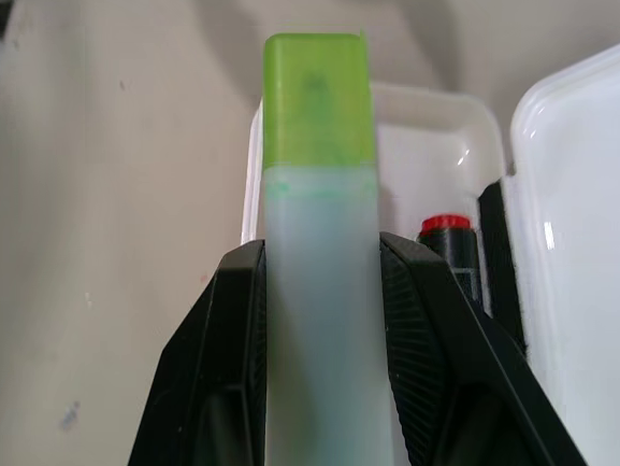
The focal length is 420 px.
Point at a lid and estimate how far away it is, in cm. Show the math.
Location: (316, 99)
Edge pixels: (263, 100), (370, 100)
Span in the image = 370 − 263 = 107 px
Real span ≈ 2.5 cm
Distance = focal length × real span ÷ span in the image = 420 × 2.5 ÷ 107 = 9.8 cm
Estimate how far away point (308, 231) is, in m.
0.089
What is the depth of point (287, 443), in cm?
8.2
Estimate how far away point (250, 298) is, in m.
0.072
